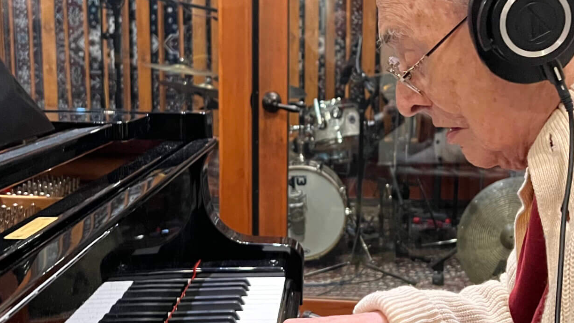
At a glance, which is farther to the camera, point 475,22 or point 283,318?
point 283,318

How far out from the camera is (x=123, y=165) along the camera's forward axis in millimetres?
1668

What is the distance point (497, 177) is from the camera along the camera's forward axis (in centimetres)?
346

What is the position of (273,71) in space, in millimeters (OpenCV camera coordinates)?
(-58, -395, 3396)

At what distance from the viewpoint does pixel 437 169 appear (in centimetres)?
354

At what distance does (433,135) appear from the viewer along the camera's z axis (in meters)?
3.52

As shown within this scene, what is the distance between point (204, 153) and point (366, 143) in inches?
71.9

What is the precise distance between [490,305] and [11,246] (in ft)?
2.73

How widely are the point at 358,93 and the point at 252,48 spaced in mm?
522

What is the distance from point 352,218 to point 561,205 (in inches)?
106

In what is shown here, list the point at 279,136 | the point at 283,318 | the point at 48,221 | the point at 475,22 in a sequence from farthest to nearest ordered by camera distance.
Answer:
1. the point at 279,136
2. the point at 283,318
3. the point at 48,221
4. the point at 475,22

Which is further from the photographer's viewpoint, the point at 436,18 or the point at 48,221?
the point at 48,221

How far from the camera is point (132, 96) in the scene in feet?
11.9

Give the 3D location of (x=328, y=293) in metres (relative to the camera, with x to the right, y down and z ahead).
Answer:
(0.19, 0.60, 3.51)

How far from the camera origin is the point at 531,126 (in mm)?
967

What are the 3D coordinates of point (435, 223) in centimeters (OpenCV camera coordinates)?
(69, 29, 358)

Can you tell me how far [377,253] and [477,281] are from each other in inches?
19.5

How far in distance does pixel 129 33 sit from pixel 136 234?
7.68ft

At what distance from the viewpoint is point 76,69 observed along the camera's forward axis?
3638mm

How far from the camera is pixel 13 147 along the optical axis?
152 cm

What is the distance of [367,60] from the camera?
346 centimetres

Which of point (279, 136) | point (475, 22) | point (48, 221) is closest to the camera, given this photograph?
point (475, 22)

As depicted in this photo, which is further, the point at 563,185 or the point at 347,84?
the point at 347,84
